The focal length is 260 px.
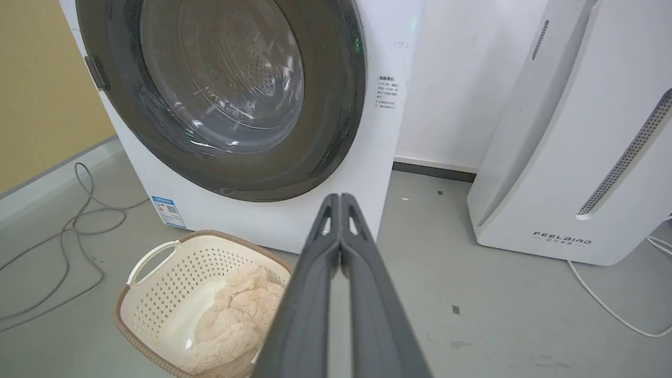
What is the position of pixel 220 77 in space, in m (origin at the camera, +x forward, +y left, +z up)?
(0.478, 0.213, 0.202)

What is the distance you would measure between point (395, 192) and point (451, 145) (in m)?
0.26

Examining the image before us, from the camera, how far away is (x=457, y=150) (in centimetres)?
94.0

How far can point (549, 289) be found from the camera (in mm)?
650

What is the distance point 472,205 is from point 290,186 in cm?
62.1

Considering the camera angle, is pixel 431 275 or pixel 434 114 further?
pixel 434 114

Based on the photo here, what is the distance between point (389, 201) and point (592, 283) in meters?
0.59

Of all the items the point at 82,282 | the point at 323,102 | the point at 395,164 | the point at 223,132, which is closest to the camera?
the point at 323,102

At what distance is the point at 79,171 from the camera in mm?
996

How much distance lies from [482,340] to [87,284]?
3.129 feet

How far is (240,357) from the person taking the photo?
0.41 metres

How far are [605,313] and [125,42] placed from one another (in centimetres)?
116.9

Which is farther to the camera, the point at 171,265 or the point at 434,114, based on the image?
the point at 434,114

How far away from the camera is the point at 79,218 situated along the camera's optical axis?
80.8 cm

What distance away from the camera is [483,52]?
29.28 inches

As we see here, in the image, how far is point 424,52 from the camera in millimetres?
781

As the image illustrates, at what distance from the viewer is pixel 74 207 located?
33.33 inches

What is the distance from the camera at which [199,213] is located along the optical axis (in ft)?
2.20

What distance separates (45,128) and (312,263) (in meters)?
1.27

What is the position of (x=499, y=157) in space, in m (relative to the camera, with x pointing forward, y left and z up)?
(0.677, -0.434, 0.076)

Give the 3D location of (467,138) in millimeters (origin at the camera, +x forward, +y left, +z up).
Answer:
(904, -465, 167)

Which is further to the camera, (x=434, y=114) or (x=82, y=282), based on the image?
(x=434, y=114)

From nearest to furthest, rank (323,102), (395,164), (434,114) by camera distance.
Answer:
(323,102) → (434,114) → (395,164)
